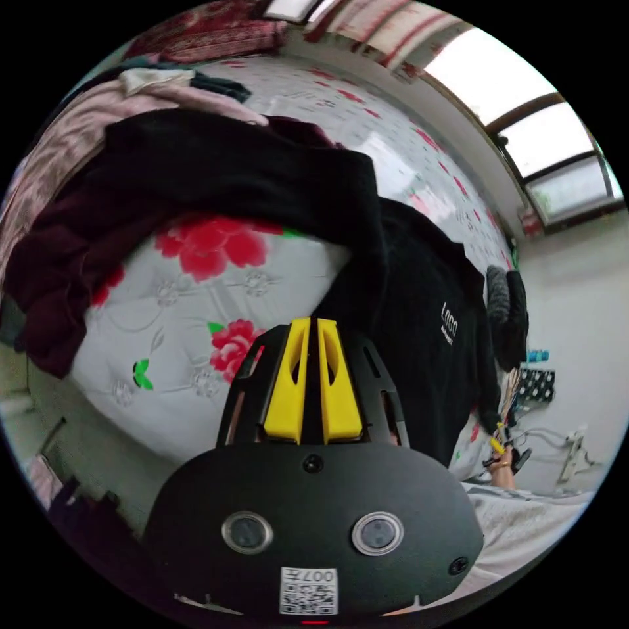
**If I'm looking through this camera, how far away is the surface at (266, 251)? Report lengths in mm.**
220 mm.

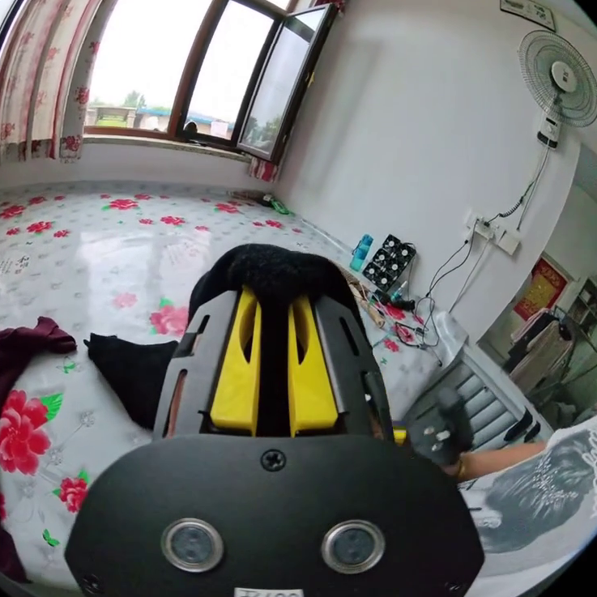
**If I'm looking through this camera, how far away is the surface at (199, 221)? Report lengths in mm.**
1135 mm.

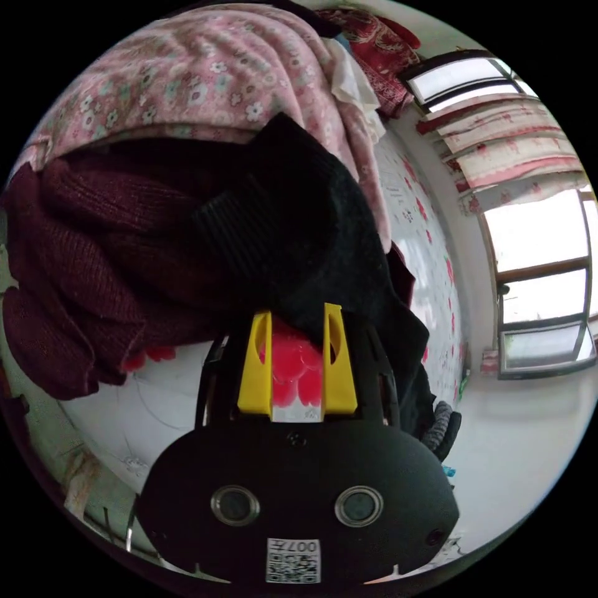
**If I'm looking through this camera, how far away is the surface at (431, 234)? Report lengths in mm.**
748 mm.

